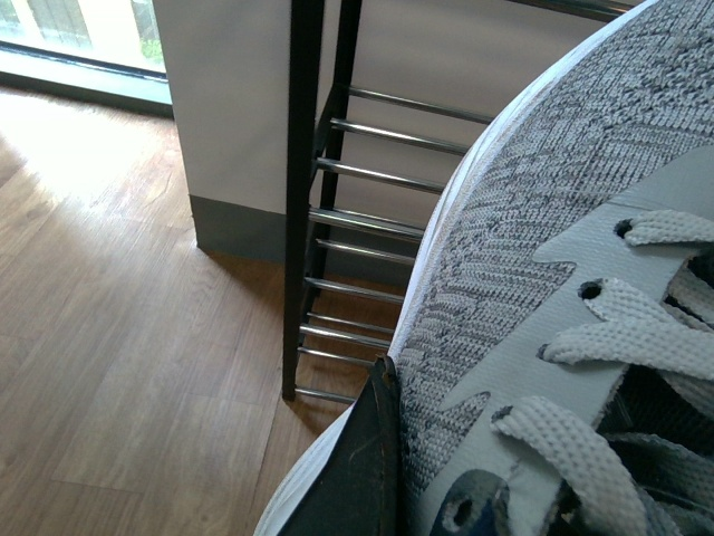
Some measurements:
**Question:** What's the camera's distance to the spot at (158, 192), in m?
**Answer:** 0.872 metres.

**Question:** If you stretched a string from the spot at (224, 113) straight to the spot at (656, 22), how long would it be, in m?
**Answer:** 0.512 metres or so.

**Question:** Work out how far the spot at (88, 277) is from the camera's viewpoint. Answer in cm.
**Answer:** That's 71.8 centimetres.

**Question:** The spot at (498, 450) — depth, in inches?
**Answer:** The camera is 2.5 inches from the spot at (498, 450).

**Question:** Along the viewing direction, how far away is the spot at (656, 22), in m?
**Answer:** 0.099 metres.

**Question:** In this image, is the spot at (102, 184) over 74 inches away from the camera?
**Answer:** no

